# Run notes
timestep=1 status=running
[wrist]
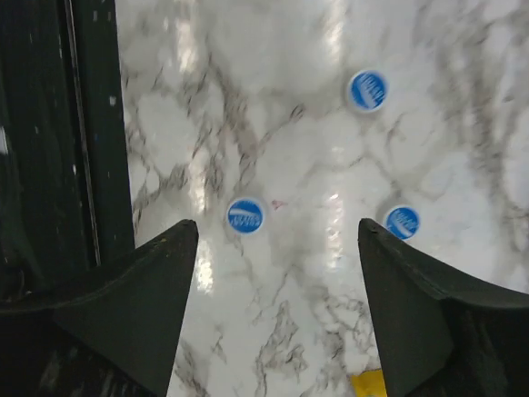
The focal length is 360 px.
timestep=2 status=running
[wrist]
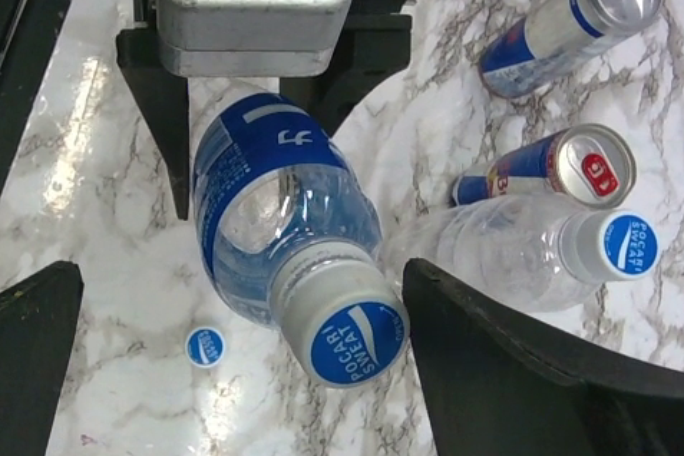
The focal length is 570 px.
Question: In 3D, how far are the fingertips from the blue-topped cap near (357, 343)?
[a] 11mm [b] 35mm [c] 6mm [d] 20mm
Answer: b

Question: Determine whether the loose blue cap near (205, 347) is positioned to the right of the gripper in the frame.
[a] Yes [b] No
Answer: b

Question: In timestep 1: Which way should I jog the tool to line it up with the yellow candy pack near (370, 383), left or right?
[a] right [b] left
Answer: a

